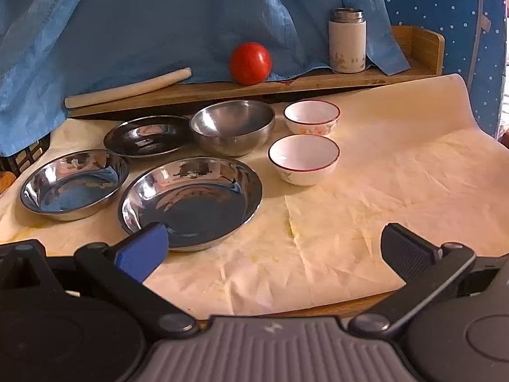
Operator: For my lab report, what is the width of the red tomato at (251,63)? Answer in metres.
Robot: 0.072 m
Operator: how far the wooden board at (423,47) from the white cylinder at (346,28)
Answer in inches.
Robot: 6.8 in
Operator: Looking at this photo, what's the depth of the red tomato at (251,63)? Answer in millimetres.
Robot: 530 mm
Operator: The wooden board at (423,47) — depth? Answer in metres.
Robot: 0.577 m
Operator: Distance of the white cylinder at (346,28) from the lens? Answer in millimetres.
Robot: 536 mm
